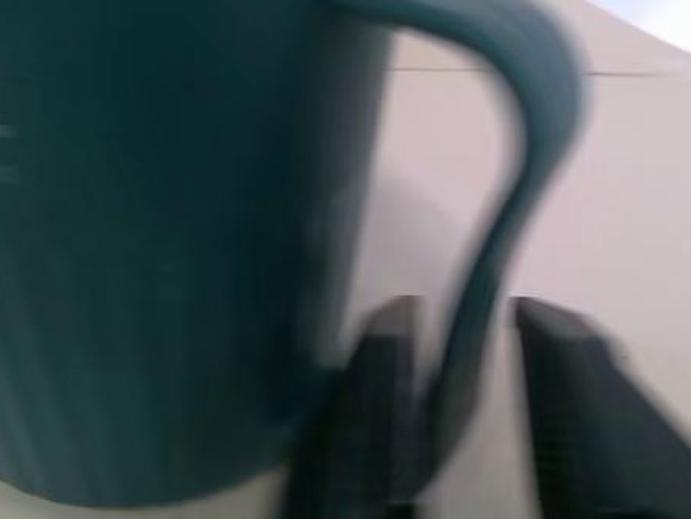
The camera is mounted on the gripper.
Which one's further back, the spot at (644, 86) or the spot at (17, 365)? the spot at (644, 86)
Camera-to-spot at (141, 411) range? 8.7 cm
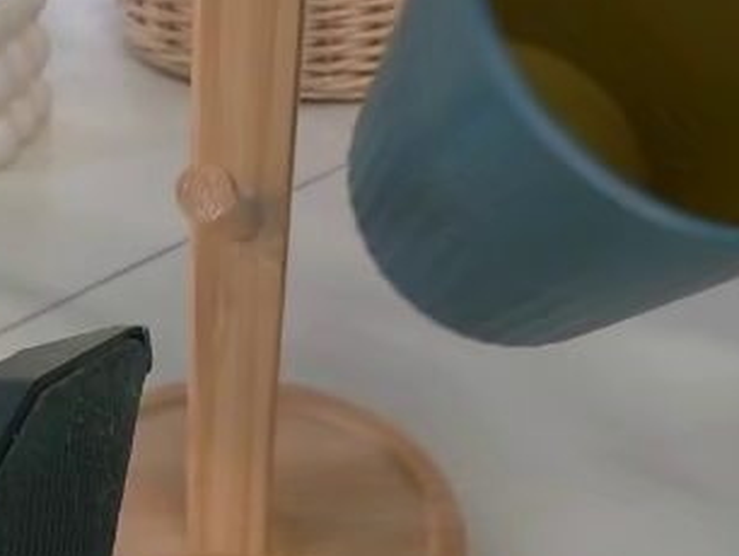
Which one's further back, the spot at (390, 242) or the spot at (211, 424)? the spot at (211, 424)
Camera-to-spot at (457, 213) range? 14.9 cm
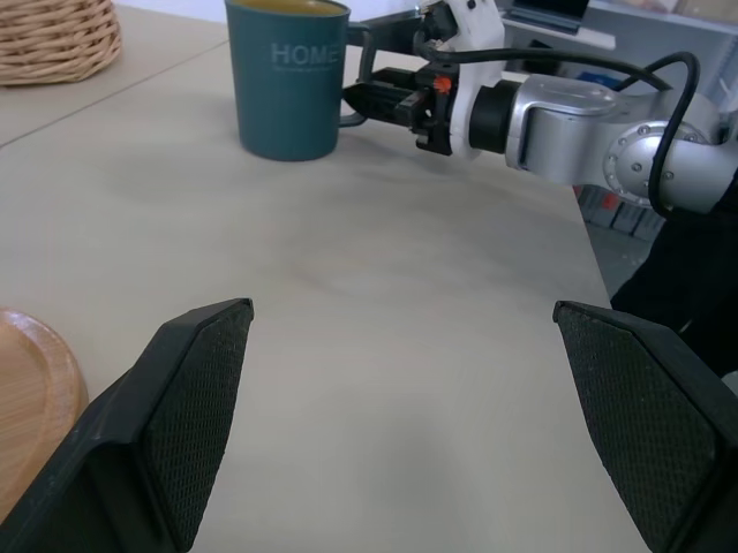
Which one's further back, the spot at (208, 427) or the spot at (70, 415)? the spot at (70, 415)
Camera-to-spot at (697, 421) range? 6.1 cm
